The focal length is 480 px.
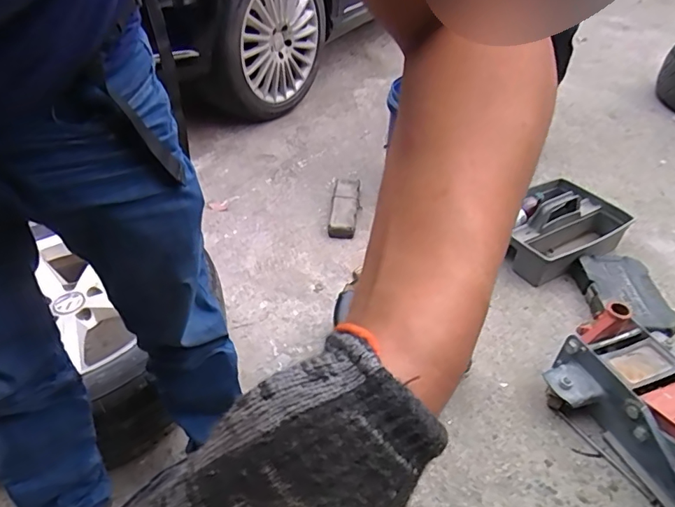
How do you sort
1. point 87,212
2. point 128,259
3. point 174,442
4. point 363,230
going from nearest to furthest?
point 87,212, point 128,259, point 174,442, point 363,230

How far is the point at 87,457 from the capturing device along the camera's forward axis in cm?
80.3

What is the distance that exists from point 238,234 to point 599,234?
1022mm

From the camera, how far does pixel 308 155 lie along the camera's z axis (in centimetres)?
187.3

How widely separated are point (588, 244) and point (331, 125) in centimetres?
111.8

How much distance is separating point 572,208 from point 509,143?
1.166 m

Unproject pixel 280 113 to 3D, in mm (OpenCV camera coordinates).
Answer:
(-244, -589, 2033)

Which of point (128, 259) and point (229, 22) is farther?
point (229, 22)

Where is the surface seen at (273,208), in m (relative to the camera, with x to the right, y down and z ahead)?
(-0.223, -0.156, 1.661)

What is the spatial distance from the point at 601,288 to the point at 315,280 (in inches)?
28.73

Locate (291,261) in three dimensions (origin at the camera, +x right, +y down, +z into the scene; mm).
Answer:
(-142, 24, 1466)

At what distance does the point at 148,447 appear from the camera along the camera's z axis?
3.313ft

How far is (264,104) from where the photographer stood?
1957 mm

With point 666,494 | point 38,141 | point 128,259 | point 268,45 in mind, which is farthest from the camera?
point 268,45

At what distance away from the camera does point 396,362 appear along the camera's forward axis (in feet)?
0.534

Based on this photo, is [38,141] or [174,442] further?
[174,442]

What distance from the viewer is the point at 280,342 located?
1255mm

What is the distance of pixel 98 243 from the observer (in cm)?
57.4

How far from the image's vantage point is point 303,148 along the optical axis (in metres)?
1.912

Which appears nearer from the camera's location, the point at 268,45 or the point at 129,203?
the point at 129,203

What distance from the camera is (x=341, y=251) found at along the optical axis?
1.523m

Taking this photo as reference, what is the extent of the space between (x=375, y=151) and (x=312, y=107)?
455 millimetres

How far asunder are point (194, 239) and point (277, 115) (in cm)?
156.1
